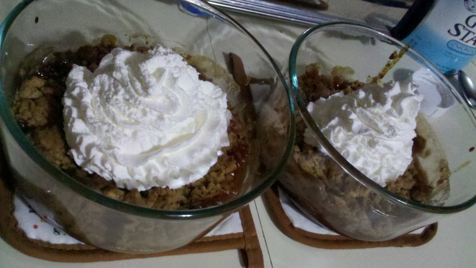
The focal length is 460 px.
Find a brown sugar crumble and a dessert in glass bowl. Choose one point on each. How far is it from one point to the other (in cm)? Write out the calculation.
Brown sugar crumble: pixel (54, 146), depth ≈ 21.9 cm
Dessert in glass bowl: pixel (138, 122), depth ≈ 22.5 cm
Difference in the image plane ≈ 4.1 cm
Depth difference = 22.5 - 21.9 = 0.6 cm
Total distance = √(difference in the image plane² + depth difference²) = √(4.1² + 0.6²) = 4.1 cm
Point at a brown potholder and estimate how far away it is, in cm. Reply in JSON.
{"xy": [336, 238], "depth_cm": 29.2}
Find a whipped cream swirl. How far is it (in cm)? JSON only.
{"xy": [144, 119], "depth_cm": 22.4}
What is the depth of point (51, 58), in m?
0.257
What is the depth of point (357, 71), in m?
0.361
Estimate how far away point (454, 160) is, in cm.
31.4
